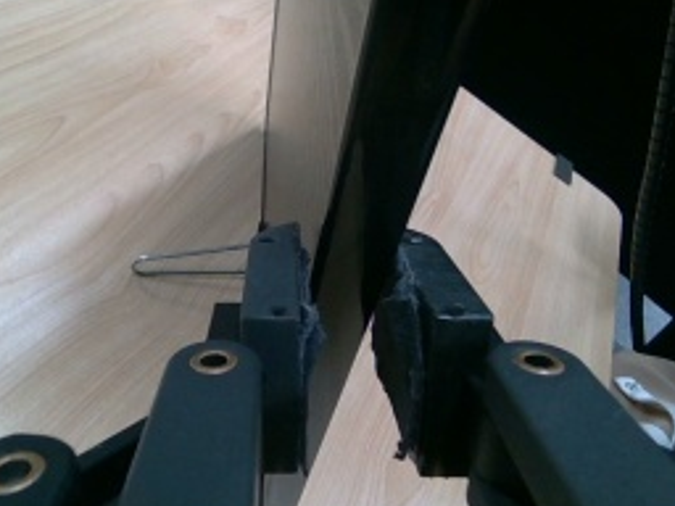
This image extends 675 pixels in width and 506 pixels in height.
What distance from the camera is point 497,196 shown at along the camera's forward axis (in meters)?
0.537

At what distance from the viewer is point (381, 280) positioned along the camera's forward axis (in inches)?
3.71

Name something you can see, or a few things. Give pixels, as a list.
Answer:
- wire stand (177, 264)

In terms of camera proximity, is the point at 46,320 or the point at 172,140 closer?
the point at 46,320

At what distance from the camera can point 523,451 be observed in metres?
0.064

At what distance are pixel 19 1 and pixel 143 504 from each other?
44.0cm

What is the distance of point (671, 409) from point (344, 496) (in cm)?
26.9

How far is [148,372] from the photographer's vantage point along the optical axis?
269 millimetres

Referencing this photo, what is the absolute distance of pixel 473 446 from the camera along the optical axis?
3.25 inches

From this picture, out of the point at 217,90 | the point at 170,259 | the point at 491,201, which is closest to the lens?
the point at 170,259

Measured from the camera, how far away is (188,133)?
385 millimetres

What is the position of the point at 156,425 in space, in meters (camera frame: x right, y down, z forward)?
(-0.020, 0.019, 0.061)

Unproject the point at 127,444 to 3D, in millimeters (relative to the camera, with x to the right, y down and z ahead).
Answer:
(-27, 24, 70)

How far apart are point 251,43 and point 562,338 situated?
0.352 m

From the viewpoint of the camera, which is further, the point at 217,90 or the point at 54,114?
the point at 217,90

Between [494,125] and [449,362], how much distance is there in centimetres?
57.9

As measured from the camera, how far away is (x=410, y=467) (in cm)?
31.2

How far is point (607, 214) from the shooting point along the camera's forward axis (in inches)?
24.53
